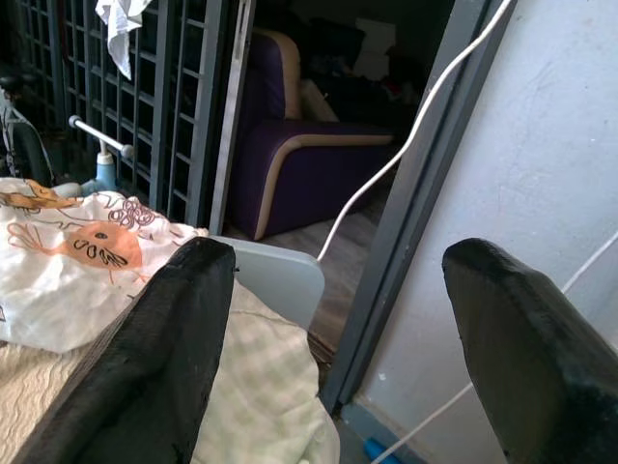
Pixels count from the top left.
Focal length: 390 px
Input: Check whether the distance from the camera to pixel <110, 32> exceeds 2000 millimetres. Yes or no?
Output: no
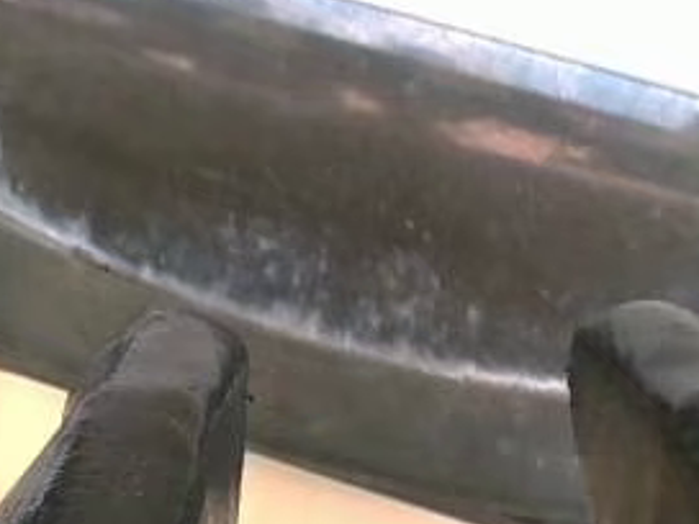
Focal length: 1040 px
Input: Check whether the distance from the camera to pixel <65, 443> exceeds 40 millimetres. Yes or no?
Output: yes
